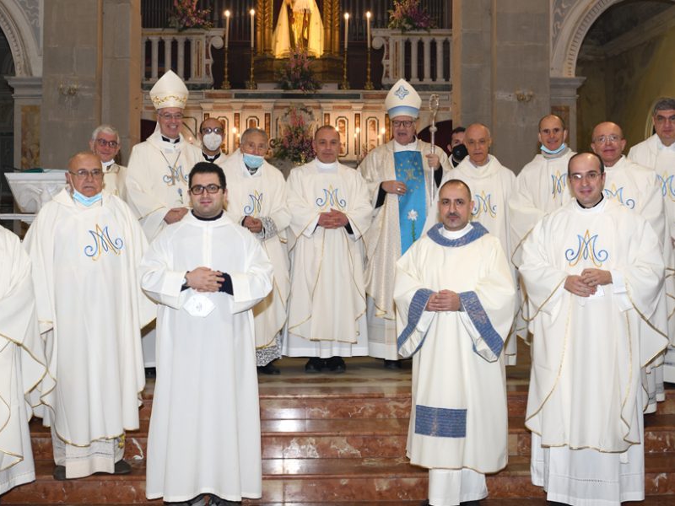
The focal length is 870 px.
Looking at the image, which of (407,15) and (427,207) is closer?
(427,207)

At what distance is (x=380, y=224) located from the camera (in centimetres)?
770

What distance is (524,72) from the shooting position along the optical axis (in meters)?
11.1

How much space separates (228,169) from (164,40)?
27.0ft

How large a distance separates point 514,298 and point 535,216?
6.22 ft

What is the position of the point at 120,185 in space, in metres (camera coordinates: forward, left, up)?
(7.13, 1.80, 0.56)

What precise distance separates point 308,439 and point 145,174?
2.54 metres

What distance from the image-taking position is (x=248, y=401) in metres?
5.09

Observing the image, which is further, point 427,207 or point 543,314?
point 427,207

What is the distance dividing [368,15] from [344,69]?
4.93 ft

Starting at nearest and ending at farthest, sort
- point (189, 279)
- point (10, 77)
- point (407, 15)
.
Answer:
point (189, 279) < point (10, 77) < point (407, 15)

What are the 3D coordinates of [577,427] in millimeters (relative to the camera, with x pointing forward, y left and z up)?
(5280, -1444, -1049)

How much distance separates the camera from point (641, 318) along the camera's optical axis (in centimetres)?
563

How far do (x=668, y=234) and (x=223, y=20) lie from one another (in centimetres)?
1296

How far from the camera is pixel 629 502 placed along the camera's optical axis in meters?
5.58

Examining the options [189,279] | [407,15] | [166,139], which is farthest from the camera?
[407,15]

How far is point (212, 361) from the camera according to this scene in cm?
503

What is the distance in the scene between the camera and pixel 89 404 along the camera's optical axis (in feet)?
17.9

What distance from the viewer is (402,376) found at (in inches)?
282

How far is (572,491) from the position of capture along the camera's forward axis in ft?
17.6

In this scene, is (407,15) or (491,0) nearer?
(491,0)

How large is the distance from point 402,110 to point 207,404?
3.57 meters

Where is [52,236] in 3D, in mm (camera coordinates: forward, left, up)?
(5541, 1840, 106)
